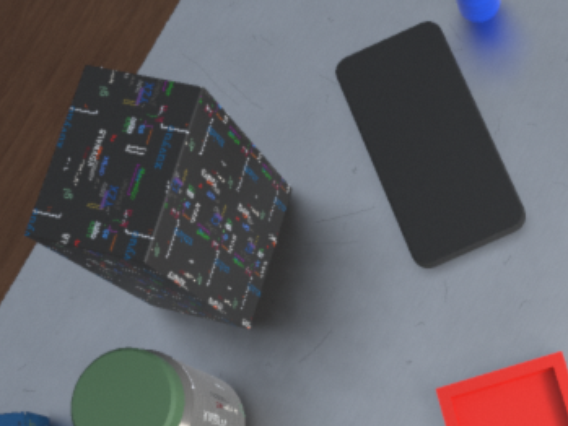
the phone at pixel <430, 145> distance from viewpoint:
666 mm
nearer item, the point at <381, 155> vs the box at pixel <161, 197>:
the box at pixel <161, 197>
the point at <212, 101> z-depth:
565 mm
